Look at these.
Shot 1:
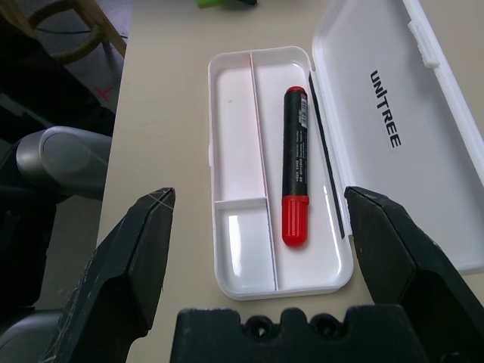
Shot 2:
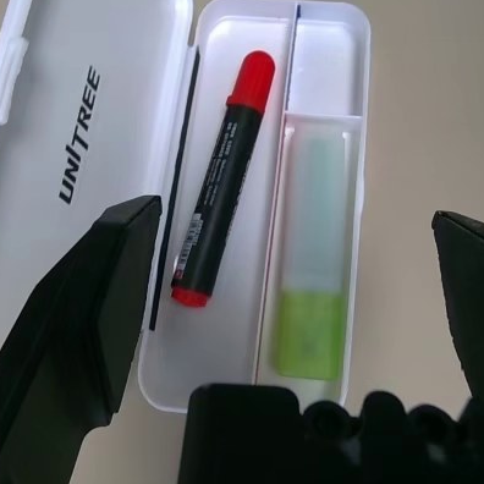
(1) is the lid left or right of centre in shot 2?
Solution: left
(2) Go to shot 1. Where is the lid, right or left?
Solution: right
